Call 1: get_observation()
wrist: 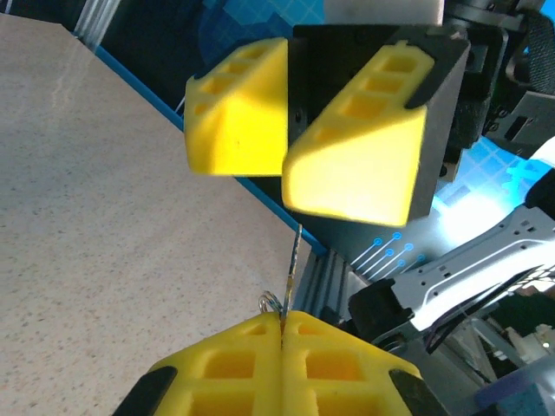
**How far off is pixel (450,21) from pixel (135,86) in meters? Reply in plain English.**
Around 0.72 m, point to point.

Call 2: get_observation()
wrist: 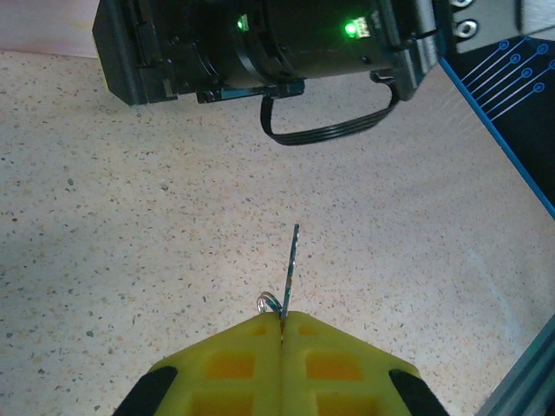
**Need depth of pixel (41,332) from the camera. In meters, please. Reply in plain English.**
About 0.19 m from the camera.

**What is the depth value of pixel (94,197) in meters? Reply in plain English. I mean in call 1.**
It's roughly 0.43 m from the lens.

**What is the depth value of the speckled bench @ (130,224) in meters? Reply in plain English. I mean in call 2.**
The depth is 0.24 m.

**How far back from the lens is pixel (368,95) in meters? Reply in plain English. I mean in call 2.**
0.49 m.

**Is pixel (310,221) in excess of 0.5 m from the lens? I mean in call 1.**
yes

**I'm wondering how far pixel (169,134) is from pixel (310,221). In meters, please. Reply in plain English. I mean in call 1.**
Estimated: 0.36 m.

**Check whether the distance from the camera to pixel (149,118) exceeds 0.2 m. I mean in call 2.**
yes

